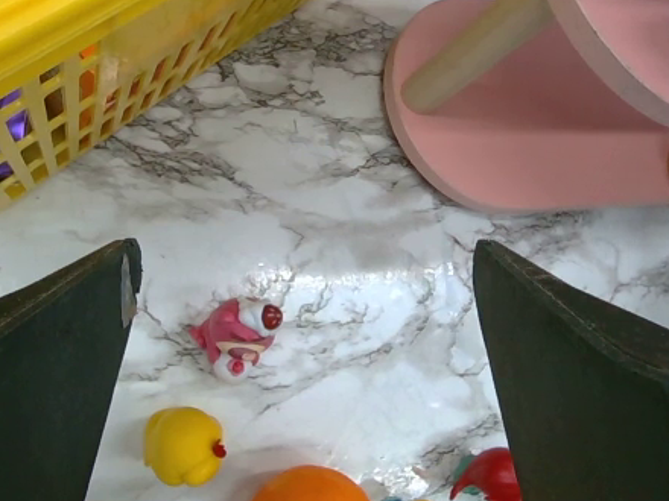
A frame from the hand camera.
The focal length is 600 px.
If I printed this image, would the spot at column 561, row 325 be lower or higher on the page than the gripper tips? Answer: Lower.
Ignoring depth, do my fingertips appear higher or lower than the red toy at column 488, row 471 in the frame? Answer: Higher.
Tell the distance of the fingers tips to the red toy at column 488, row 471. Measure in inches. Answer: 11.3 inches.
